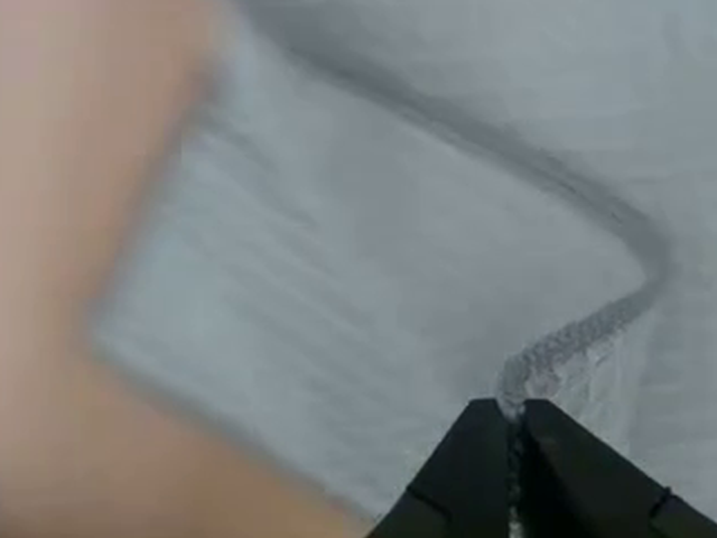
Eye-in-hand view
Is it the spot at <697, 404> or the spot at <184, 119> that's farther from the camera?
A) the spot at <184, 119>
B) the spot at <697, 404>
Answer:
A
Is it the spot at <23, 505> or the spot at <402, 249> that's farther from the camera?
A) the spot at <402, 249>
B) the spot at <23, 505>
Answer:
B
what depth is the spot at <108, 126> at
A) 17.8cm
B) 4.7cm
C) 9.1cm
Answer:
A
How far does the spot at <220, 115> lie from the point of view of this shot?
A) 9.5cm
B) 16.9cm
C) 30.0cm
Answer:
B
Say the depth of the spot at <142, 144>.
A) 17.7cm
B) 35.2cm
Answer:
A
